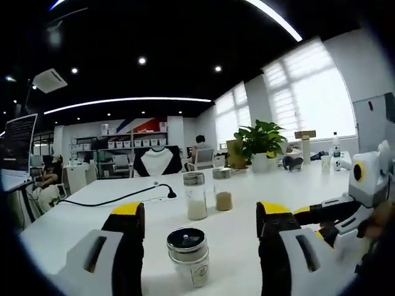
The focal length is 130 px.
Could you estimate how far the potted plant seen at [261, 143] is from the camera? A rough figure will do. Looks like 805 millimeters.
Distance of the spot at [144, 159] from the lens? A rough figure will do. Roughly 1149 millimeters.
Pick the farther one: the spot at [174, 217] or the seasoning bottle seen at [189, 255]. That would be the spot at [174, 217].
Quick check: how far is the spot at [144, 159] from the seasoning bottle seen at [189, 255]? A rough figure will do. It comes to 1183 millimeters.
